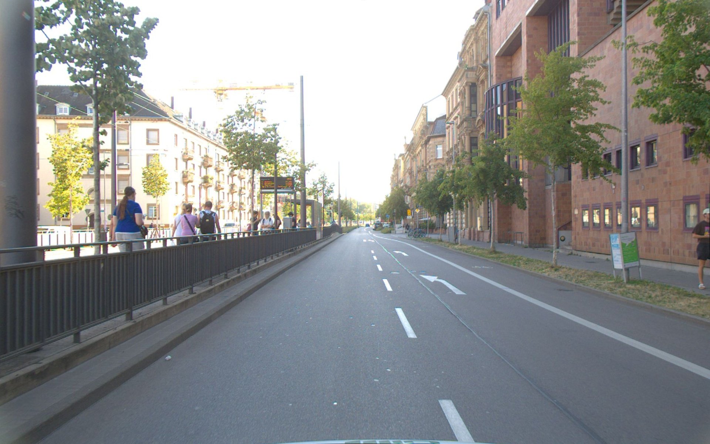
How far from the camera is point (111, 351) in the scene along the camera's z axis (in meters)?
6.52

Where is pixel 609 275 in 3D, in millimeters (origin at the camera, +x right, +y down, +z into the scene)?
(7092, 1556, 16985)

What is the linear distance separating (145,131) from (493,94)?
183ft

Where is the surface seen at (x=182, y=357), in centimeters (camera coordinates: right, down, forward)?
(-203, 151, 679)

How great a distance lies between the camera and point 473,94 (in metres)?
49.0

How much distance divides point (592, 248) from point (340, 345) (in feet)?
65.4

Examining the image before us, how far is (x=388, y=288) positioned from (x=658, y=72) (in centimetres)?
738

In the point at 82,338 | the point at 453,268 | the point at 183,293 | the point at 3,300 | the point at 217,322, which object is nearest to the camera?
the point at 3,300

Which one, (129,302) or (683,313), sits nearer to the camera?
(129,302)

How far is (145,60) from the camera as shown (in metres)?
8.29

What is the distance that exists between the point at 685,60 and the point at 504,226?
3319 centimetres

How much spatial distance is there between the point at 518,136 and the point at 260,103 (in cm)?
891

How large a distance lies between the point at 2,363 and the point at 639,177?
66.5ft

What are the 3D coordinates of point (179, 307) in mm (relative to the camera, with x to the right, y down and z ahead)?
(-2758, 1297, 9105)

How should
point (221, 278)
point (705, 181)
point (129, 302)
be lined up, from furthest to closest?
point (705, 181), point (221, 278), point (129, 302)

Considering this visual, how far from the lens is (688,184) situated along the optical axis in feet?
57.2

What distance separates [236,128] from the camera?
19.9 metres

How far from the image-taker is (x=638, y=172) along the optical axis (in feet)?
67.7

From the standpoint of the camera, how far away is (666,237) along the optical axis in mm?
18770

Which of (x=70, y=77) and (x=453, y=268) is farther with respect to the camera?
(x=453, y=268)

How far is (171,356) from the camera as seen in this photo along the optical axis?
6744 millimetres

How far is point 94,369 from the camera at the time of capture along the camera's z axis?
5.79 meters

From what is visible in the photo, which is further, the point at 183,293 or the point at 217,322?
the point at 183,293
